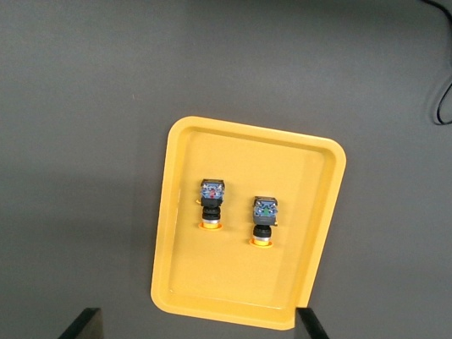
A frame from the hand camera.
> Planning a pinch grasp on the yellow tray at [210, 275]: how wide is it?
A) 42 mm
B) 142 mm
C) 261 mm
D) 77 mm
C
